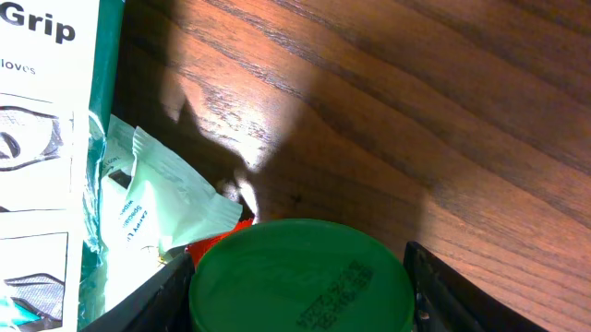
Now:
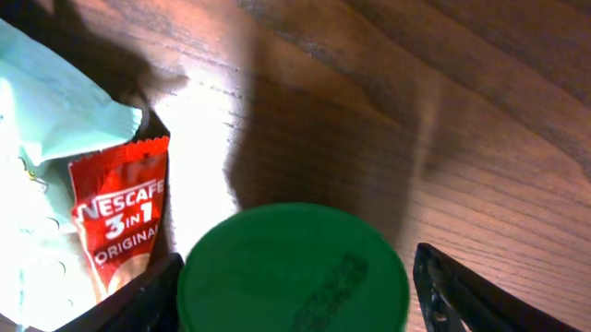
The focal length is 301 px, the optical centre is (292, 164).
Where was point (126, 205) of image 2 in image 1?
hidden
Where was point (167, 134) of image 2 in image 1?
[252, 216]
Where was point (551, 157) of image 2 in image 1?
out of view
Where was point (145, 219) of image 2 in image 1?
hidden
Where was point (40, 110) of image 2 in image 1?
[170, 206]
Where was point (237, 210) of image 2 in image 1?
hidden
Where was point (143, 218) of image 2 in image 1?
hidden
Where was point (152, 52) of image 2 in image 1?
[249, 151]
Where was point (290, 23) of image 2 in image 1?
[367, 133]
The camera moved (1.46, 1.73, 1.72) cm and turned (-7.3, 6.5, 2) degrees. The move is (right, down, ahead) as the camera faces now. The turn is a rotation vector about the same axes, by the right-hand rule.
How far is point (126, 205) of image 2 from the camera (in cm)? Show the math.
Same point in image 1: hidden, so can't triangulate
Depth ≈ 10.1 cm
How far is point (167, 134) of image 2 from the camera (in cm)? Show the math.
Same point in image 1: (252, 216)
Lens distortion: small
With the camera's turn undone = (252, 216) rotated by (7.3, -6.5, -2) degrees = (219, 180)
Disparity in x = 219 - 167 = 52 px
Pixels from centre = 219 - 292 = -73 px
Depth = (focal length · move right - pixels from centre · move ahead) / disparity = (301 · 1.46 - (-73) · 1.72) / 52 = (439.46 - (-125.56)) / 52 = 565.02 / 52 = 10.9 cm
